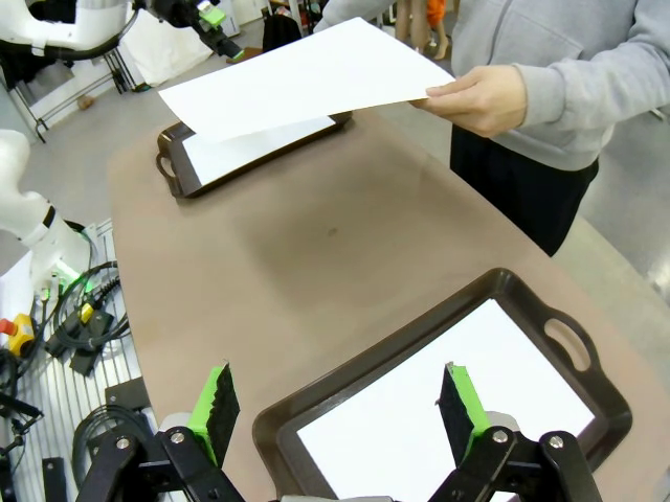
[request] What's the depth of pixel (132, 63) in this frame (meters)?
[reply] 2.971 m
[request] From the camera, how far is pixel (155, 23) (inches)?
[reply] 108.0 in
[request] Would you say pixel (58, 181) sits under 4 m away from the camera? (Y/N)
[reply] Y
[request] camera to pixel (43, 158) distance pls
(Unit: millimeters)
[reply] 2800 mm
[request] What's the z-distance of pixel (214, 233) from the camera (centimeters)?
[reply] 62.2 cm
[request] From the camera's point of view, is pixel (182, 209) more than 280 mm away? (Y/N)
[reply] Y
